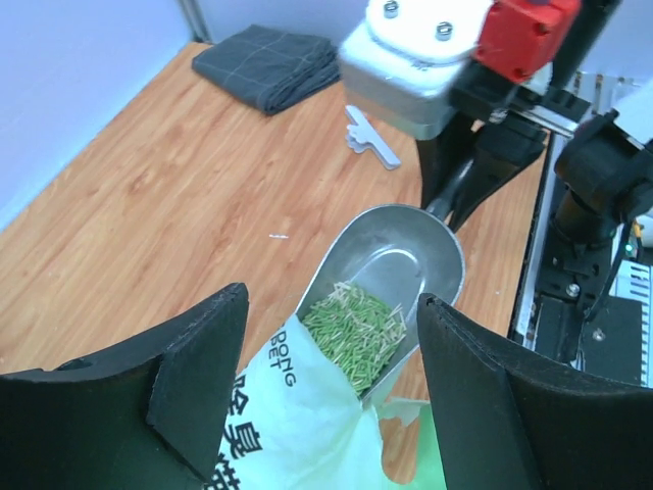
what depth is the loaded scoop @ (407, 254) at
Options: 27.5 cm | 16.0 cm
27.5 cm
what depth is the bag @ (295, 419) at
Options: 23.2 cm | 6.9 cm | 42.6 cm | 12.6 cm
23.2 cm
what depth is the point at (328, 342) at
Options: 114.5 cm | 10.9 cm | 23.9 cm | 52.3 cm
23.9 cm
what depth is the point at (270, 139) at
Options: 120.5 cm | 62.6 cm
62.6 cm
